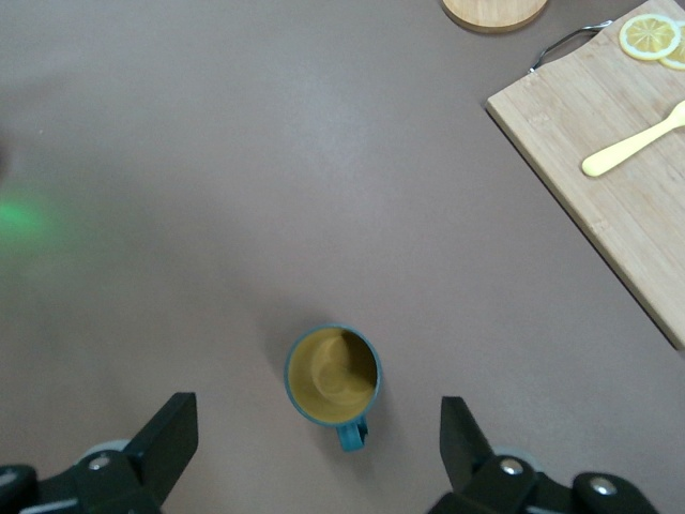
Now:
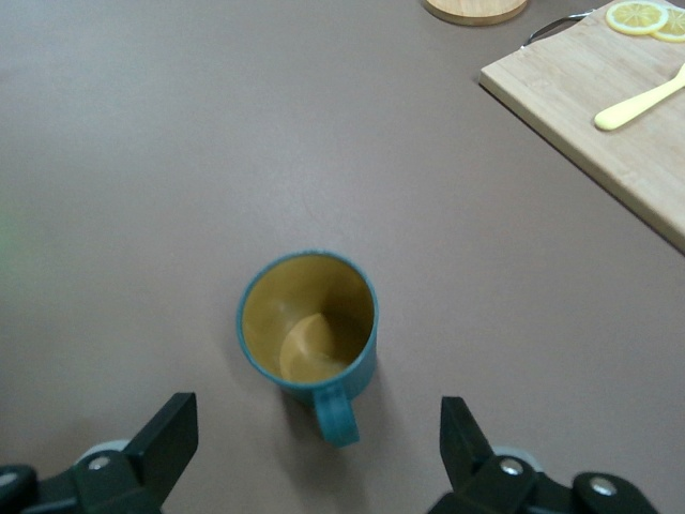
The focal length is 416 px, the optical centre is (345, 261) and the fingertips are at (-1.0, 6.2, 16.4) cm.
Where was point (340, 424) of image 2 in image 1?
[353, 444]
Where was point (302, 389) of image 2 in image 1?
[330, 425]
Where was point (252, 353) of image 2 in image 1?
[291, 389]
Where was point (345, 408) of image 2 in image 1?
[357, 435]
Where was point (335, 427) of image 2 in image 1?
[351, 447]
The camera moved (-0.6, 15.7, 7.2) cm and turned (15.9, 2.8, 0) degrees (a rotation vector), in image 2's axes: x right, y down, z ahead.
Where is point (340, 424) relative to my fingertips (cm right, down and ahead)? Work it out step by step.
Match in image 1: (353, 444)
Lens distortion: small
Without the rotation = (353, 444) rotated by (-15.9, -2.8, 0) degrees = (332, 606)
Disparity in y = 606 - 424 = 182 px
Pixels from centre = 606 - 261 = 345 px
Depth = (focal length · move down - pixels from centre · move ahead) / disparity = (416 · 15.7 - 345 · 7.2) / 182 = (6531.2 - 2484) / 182 = 4047.2 / 182 = 22.2 cm
Right of the camera = (x - centre x) · depth / focal length = (340 - 345) · 22.2 / 416 = -0.3 cm
Down from the camera = (y - centre y) · depth / focal length = (424 - 261) · 22.2 / 416 = 8.7 cm
Offset = (right, down, depth) - fingertips = (-0.3, 8.7, 22.2) - (-1.0, 6.2, 16.4) = (0.7, 2.5, 5.8) cm
Would closing now pinch that exact spot? no
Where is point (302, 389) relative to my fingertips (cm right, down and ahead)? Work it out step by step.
Match in image 1: (330, 425)
Lens distortion: small
Without the rotation = (330, 425) rotated by (-15.9, -2.8, 0) degrees = (305, 580)
Disparity in y = 580 - 389 = 191 px
Pixels from centre = 580 - 261 = 319 px
Depth = (focal length · move down - pixels from centre · move ahead) / disparity = (416 · 15.7 - 319 · 7.2) / 191 = (6531.2 - 2296.8) / 191 = 4234.4 / 191 = 22.2 cm
Right of the camera = (x - centre x) · depth / focal length = (302 - 345) · 22.2 / 416 = -2.3 cm
Down from the camera = (y - centre y) · depth / focal length = (389 - 261) · 22.2 / 416 = 6.8 cm
Offset = (right, down, depth) - fingertips = (-2.3, 6.8, 22.2) - (-1.0, 6.2, 16.4) = (-1.3, 0.6, 5.8) cm
Would closing now pinch that exact spot? no
